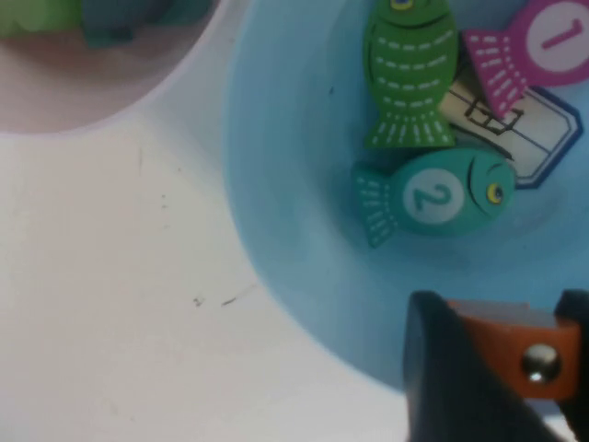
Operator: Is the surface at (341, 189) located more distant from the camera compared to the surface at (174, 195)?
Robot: No.
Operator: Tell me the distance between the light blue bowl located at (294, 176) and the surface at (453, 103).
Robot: Around 4.6 centimetres, point to point.
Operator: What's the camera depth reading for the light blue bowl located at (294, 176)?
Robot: That's 14.8 centimetres.
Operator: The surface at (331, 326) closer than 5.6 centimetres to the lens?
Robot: No.
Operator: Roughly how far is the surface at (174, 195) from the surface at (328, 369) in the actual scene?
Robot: Approximately 7.9 centimetres.
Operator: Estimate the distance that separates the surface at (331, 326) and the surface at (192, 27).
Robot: Looks like 8.7 centimetres.
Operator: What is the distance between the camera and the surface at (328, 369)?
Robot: Estimated at 19.1 centimetres.
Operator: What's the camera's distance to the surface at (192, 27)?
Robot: Roughly 15.0 centimetres.
